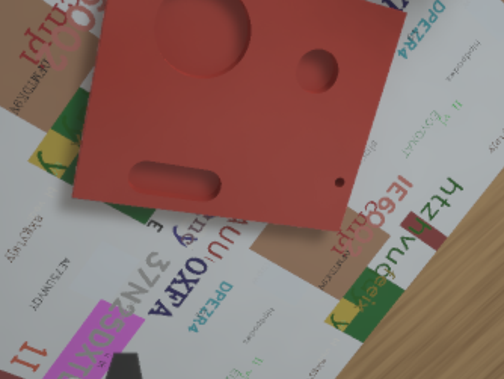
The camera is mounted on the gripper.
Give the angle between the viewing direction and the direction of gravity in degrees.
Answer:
26
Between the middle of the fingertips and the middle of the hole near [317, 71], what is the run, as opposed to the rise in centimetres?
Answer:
5.9
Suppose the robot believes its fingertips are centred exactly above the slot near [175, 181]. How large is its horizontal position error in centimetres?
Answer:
2.3
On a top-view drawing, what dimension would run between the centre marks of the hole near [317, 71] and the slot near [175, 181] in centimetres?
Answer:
8.1
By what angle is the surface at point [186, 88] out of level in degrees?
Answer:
0
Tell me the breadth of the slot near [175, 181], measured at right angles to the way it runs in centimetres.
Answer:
1.6
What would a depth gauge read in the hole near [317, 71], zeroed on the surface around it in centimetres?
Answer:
0.7
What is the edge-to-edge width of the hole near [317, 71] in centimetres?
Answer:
2.1
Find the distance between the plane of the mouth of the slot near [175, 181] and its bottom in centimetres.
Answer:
0.6
